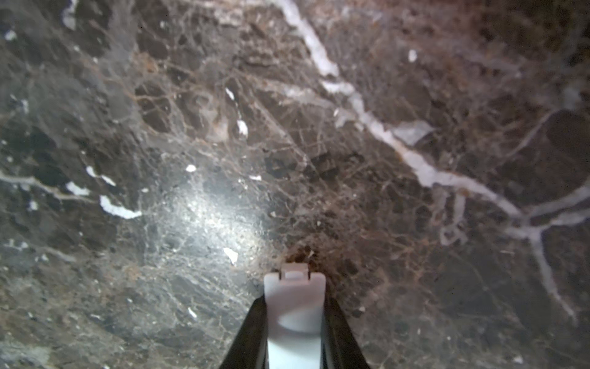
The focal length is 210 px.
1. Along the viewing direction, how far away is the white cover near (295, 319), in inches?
3.4 in.
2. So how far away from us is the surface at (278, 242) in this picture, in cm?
9.4 cm.
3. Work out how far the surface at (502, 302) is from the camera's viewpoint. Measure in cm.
8.9 cm.
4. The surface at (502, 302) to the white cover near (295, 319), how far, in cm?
8.9 cm.
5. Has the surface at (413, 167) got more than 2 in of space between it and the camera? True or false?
True.
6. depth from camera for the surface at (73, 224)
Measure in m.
0.104 m.
